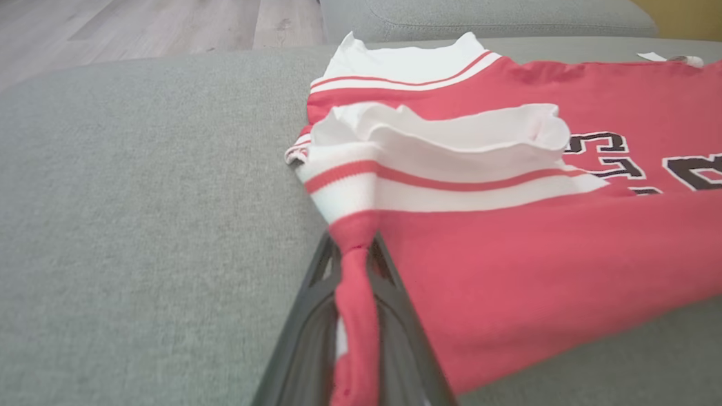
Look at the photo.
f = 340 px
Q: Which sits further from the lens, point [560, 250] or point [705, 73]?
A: Point [705, 73]
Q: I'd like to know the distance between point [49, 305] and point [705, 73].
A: 48.2 centimetres
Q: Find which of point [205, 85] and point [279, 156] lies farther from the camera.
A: Point [205, 85]
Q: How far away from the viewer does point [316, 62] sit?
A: 31.2 centimetres
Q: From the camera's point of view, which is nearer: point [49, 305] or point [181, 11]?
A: Point [49, 305]
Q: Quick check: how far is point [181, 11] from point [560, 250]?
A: 180.6 centimetres
